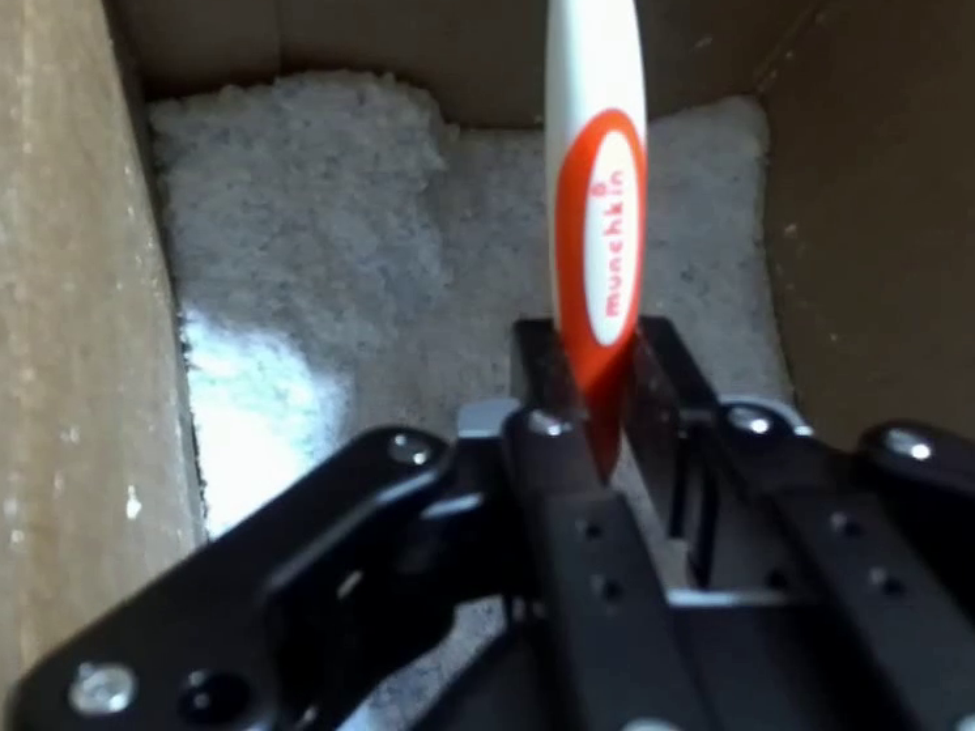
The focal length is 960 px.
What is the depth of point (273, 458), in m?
0.244
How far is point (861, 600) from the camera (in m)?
0.087
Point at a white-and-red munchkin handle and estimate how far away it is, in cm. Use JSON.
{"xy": [595, 68], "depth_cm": 14.7}
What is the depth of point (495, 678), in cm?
8.7
